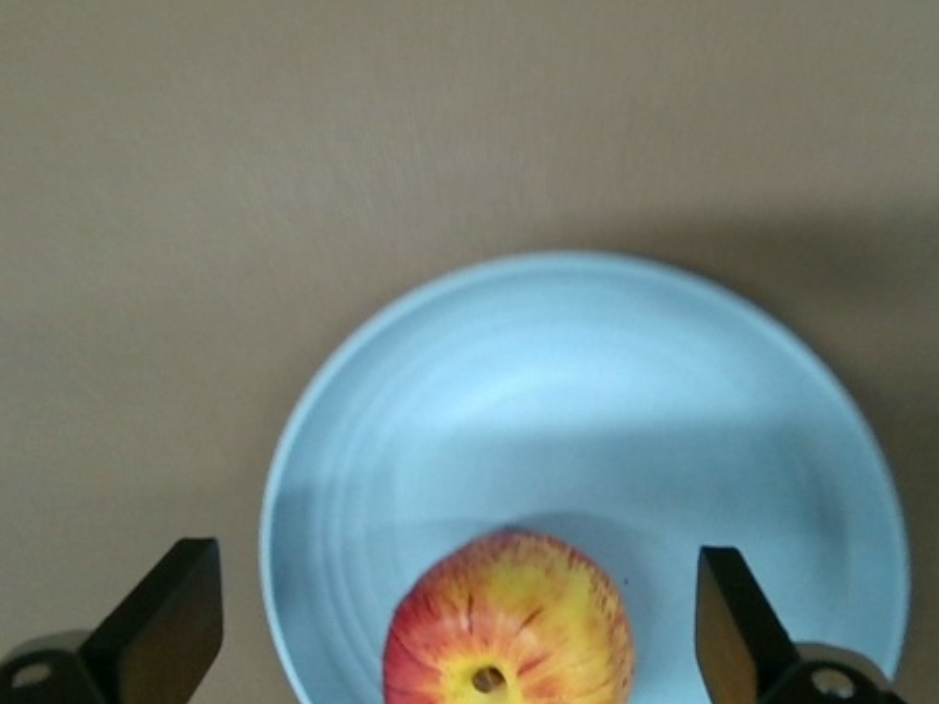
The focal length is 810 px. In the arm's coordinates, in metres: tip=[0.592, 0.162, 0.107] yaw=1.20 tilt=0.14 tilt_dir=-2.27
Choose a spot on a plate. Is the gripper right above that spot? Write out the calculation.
Plate: at (569, 384)
Where the gripper would land: (524, 458)
Offset right in the image ≈ 0.016 m
Offset up in the image ≈ 0.025 m
Image right, in the arm's axes = (cos(yaw), sin(yaw)) = (cos(1.20), sin(1.20)) = (0.362, 0.932)
Image up, in the arm's axes = (-sin(yaw), cos(yaw)) = (-0.932, 0.362)
Move = offset right × image right + offset up × image up = 0.016 × (0.362, 0.932) + 0.025 × (-0.932, 0.362) = (-0.018, 0.024) m
Goal = tip + move = (0.592, 0.162) + (-0.018, 0.024) = (0.574, 0.186) m
Length of the move = √((-0.018)² + 0.024²) = 0.030 m
Lined up (within 0.02 m)? 0.030 ≥ 0.02, so no
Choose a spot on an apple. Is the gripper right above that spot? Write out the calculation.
Apple: at (509, 659)
Where the gripper would land: (524, 458)
Offset right in the image ≈ 0.003 m
Offset up in the image ≈ -0.040 m
Image right, in the arm's axes = (cos(yaw), sin(yaw)) = (cos(1.20), sin(1.20)) = (0.362, 0.932)
Image up, in the arm's axes = (-sin(yaw), cos(yaw)) = (-0.932, 0.362)
Move = offset right × image right + offset up × image up = 0.003 × (0.362, 0.932) + (-0.040) × (-0.932, 0.362) = (0.038, -0.012) m
Goal = tip + move = (0.592, 0.162) + (0.038, -0.012) = (0.630, 0.150) m
Length of the move = √(0.038² + (-0.012)²) = 0.040 m
Lined up (within 0.02 m)? 0.040 ≥ 0.02, so no
